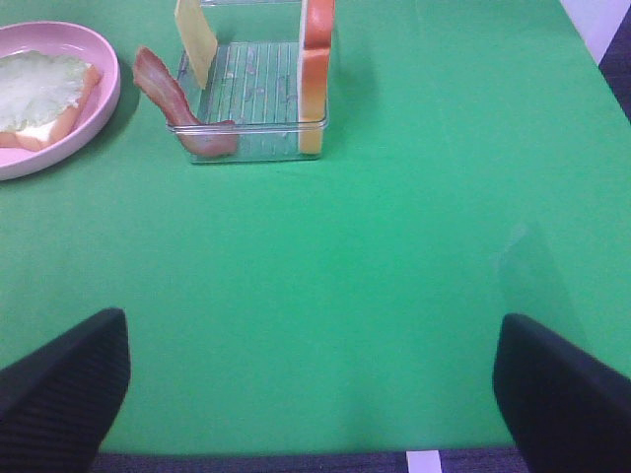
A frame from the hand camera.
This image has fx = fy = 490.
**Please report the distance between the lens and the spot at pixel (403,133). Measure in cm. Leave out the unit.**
43.5

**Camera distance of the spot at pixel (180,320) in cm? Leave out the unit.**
34.5

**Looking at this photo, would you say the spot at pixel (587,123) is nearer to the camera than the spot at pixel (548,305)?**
no

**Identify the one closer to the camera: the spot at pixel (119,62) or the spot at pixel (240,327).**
spot at pixel (240,327)

